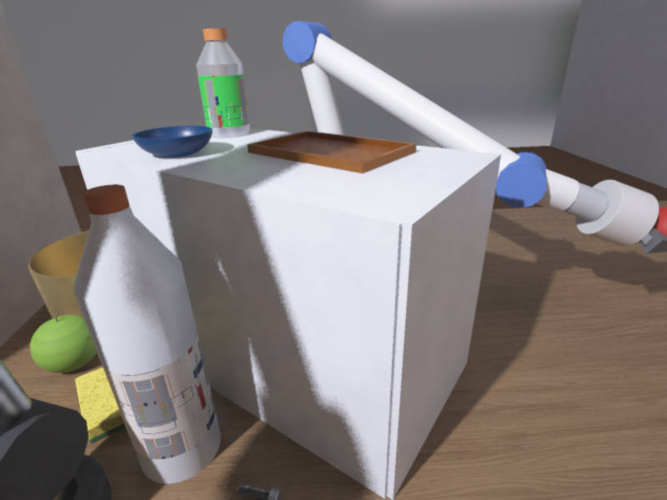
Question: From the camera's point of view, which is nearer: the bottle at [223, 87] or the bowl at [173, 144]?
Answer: the bowl

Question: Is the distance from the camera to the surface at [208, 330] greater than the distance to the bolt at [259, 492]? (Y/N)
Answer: Y

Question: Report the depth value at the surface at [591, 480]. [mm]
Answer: 405 mm

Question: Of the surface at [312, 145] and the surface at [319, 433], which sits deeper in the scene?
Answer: the surface at [312, 145]

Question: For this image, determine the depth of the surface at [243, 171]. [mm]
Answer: 392 mm

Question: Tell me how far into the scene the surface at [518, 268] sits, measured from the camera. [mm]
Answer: 800 mm

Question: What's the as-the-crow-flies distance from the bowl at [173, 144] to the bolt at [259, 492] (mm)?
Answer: 375 mm

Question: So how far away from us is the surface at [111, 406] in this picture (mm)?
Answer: 478 mm

